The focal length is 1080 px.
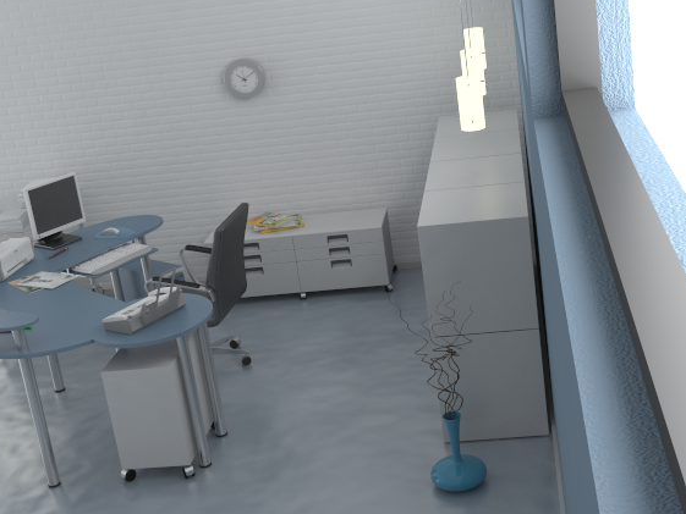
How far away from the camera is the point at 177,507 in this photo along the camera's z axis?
528 cm

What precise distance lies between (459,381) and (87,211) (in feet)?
12.4

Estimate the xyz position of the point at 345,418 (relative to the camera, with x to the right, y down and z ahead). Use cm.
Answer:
(2, 86, 586)

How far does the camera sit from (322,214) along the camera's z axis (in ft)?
25.4

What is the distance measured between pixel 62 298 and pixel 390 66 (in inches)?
109

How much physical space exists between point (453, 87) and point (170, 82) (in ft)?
6.49

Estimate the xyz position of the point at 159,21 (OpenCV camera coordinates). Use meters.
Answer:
(-1.26, -1.63, 7.49)

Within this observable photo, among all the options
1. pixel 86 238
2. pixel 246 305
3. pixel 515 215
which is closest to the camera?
pixel 515 215

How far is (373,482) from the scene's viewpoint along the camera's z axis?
5.21 meters

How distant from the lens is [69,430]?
622cm

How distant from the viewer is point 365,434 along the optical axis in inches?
223

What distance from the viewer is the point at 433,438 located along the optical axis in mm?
5511

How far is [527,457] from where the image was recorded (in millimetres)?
5211

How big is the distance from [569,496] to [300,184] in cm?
478

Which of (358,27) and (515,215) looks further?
(358,27)

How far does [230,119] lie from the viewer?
767 centimetres

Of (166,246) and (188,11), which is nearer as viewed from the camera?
(188,11)

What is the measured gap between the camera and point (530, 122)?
12.7 feet

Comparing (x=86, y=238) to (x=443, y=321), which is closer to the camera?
(x=443, y=321)

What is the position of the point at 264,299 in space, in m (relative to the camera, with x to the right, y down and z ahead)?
(-0.54, 0.30, 7.68)

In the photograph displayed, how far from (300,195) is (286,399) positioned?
2045mm

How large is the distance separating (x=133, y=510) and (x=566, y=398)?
342cm

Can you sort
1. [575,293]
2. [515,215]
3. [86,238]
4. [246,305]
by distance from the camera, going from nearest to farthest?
[575,293] < [515,215] < [86,238] < [246,305]
